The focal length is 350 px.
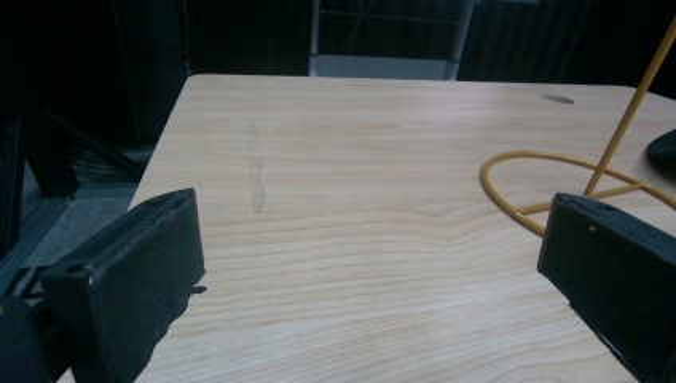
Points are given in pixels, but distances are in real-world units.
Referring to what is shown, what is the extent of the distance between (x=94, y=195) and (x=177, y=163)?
121.0cm

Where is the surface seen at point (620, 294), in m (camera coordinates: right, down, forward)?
(0.055, 0.020, 0.067)

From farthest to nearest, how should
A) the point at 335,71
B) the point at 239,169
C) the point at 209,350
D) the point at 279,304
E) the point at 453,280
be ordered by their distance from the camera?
the point at 335,71, the point at 239,169, the point at 453,280, the point at 279,304, the point at 209,350

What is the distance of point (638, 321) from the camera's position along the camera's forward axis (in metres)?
0.063

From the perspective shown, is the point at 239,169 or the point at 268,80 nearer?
the point at 239,169

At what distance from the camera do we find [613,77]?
1344 millimetres

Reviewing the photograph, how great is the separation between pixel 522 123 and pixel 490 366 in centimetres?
35.9

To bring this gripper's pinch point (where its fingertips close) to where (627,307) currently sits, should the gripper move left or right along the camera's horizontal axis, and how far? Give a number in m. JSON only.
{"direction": "right", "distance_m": 0.045}

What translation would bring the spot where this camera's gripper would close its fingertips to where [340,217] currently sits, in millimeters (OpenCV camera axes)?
(-8, 10, 119)

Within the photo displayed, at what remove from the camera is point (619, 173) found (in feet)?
1.051

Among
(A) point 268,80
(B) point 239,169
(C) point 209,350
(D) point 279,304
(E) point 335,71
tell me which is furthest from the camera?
(E) point 335,71

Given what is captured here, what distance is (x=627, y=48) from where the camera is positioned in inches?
50.85

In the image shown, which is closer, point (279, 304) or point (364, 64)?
point (279, 304)

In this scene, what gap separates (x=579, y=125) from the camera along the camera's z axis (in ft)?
1.452

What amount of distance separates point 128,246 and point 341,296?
0.425 ft

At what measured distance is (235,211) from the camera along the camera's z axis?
0.229 metres

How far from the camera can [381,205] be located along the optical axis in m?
0.249

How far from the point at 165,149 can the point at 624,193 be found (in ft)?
1.298

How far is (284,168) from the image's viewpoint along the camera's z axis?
0.928 ft

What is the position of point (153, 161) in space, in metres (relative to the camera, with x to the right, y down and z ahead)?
(-0.147, -0.024, 0.275)

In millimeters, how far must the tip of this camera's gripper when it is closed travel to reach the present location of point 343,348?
73

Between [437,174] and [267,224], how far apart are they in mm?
154

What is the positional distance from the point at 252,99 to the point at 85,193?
3.759 ft

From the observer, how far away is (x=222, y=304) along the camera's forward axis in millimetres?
166

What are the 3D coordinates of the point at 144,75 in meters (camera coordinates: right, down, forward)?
(-0.711, -0.426, 1.261)

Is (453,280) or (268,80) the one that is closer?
(453,280)

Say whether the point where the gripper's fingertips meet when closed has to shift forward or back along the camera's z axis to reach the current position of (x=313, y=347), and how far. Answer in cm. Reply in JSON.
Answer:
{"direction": "forward", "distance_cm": 3.7}
